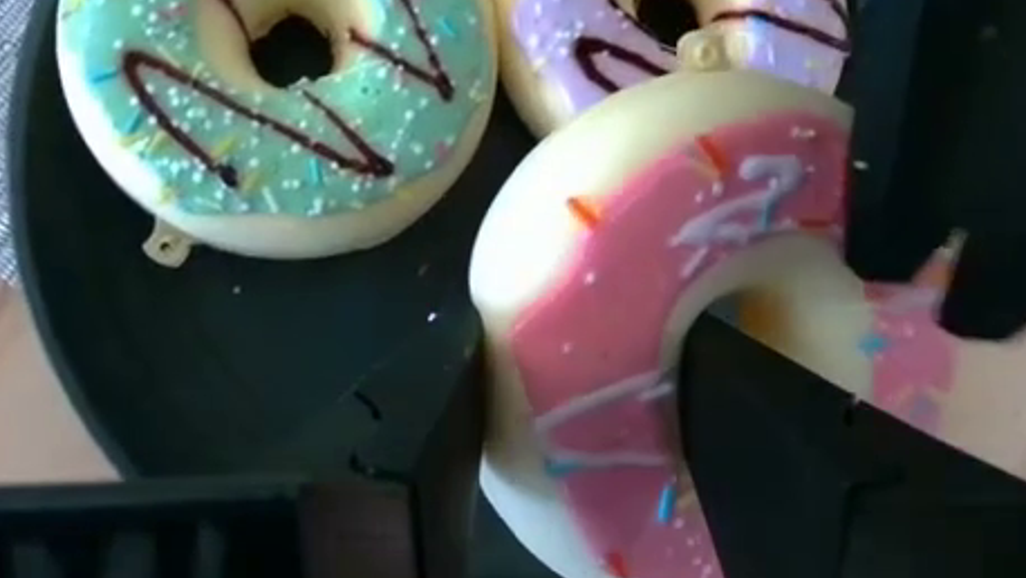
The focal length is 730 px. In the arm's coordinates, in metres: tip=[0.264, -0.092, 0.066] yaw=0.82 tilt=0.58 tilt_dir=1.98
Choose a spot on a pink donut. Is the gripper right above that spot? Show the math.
Pink donut: pixel (661, 281)
Going straight down, the gripper lands at: (588, 338)
Gap right in the image ≈ 0.002 m
Gap up in the image ≈ 0.007 m
Image right, in the arm's axes = (cos(yaw), sin(yaw)) = (cos(0.82), sin(0.82)) = (0.682, 0.731)
Image up, in the arm's axes = (-sin(yaw), cos(yaw)) = (-0.731, 0.682)
Move = gap right × image right + gap up × image up = 0.002 × (0.682, 0.731) + 0.007 × (-0.731, 0.682) = (-0.004, 0.006) m
Target = tip + move = (0.264, -0.092) + (-0.004, 0.006) = (0.260, -0.086) m
Length of the move = √((-0.004)² + 0.006²) = 0.007 m
Lined up (within 0.02 m)? 0.007 < 0.02, so yes
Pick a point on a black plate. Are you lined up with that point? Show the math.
Black plate: pixel (227, 386)
Going straight down, the gripper lands at: (588, 338)
Gap right in the image ≈ -0.058 m
Gap up in the image ≈ -0.009 m
Image right, in the arm's axes = (cos(yaw), sin(yaw)) = (cos(0.82), sin(0.82)) = (0.682, 0.731)
Image up, in the arm's axes = (-sin(yaw), cos(yaw)) = (-0.731, 0.682)
Move = gap right × image right + gap up × image up = -0.058 × (0.682, 0.731) + (-0.009) × (-0.731, 0.682) = (-0.033, -0.049) m
Target = tip + move = (0.264, -0.092) + (-0.033, -0.049) = (0.231, -0.141) m
Length of the move = √((-0.033)² + (-0.049)²) = 0.059 m
Lined up (within 0.02 m)? 0.059 ≥ 0.02, so no
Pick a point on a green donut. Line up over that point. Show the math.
Green donut: pixel (274, 34)
Going straight down, the gripper lands at: (588, 338)
Gap right in the image ≈ -0.052 m
Gap up in the image ≈ 0.063 m
Image right, in the arm's axes = (cos(yaw), sin(yaw)) = (cos(0.82), sin(0.82)) = (0.682, 0.731)
Image up, in the arm's axes = (-sin(yaw), cos(yaw)) = (-0.731, 0.682)
Move = gap right × image right + gap up × image up = -0.052 × (0.682, 0.731) + 0.063 × (-0.731, 0.682) = (-0.082, 0.005) m
Target = tip + move = (0.264, -0.092) + (-0.082, 0.005) = (0.182, -0.087) m
Length of the move = √((-0.082)² + 0.005²) = 0.082 m
Lined up already (within 0.02 m)? 0.082 ≥ 0.02, so no
